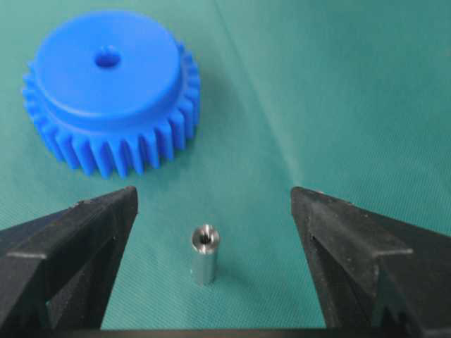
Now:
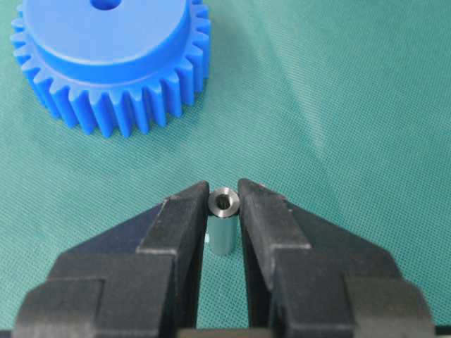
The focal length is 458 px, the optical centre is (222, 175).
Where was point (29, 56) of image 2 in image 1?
[38, 107]
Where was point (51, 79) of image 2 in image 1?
[57, 128]
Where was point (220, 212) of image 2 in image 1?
[203, 246]
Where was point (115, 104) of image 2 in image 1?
[114, 151]
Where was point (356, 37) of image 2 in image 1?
[332, 88]
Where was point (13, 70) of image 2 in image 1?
[22, 117]
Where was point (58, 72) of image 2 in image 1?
[64, 122]
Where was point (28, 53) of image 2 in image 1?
[37, 104]
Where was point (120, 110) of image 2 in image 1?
[119, 156]
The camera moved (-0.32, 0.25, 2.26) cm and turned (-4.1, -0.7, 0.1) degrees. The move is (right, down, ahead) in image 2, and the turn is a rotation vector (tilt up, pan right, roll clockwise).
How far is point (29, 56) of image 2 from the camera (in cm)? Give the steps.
Match in image 1: (38, 107)
Lens distortion: small
Without the rotation = (38, 107) rotated by (4.1, 0.7, -0.1) degrees = (42, 74)
Shift in y = 74 - 56 = 18 px
Pixels from centre = 74 - 175 = -101 px
Depth = (focal length * move down - pixels from centre * move ahead) / shift = (458 * 0.25 - (-101) * 2.26) / 18 = (114.5 - (-228.26)) / 18 = 342.76 / 18 = 19.0 cm
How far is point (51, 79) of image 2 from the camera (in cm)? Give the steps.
Match in image 1: (57, 128)
Lens distortion: small
Without the rotation = (57, 128) rotated by (4.1, 0.7, -0.1) degrees = (62, 95)
Shift in y = 95 - 79 = 16 px
Pixels from centre = 95 - 175 = -80 px
Depth = (focal length * move down - pixels from centre * move ahead) / shift = (458 * 0.25 - (-80) * 2.26) / 16 = (114.5 - (-180.8)) / 16 = 295.3 / 16 = 18.5 cm
